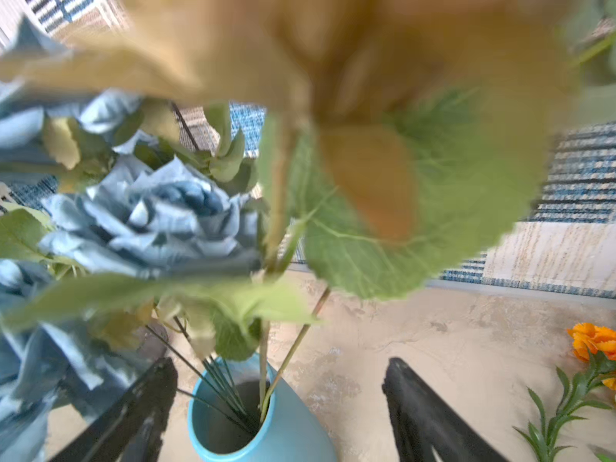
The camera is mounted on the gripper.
Query: First claim: the orange marigold at pixel (587, 334) is closer to the camera than the thin stem at pixel (272, 387). Second claim: the thin stem at pixel (272, 387) is closer to the camera than the orange marigold at pixel (587, 334). Which should be rejected, the first claim or the second claim?
Result: The first claim.
Query: With depth measured from the camera, does `depth(the orange marigold at pixel (587, 334)) < depth(the thin stem at pixel (272, 387))` hold?
Result: No.
Query: Reading the photo left to right like a line of English text, do you come to the orange marigold at pixel (587, 334) before or after the photo's centre?
Result: After.
Query: If the thin stem at pixel (272, 387) were packed so it is in the same image column as the orange marigold at pixel (587, 334), would that mean pushing it left?
Result: No.
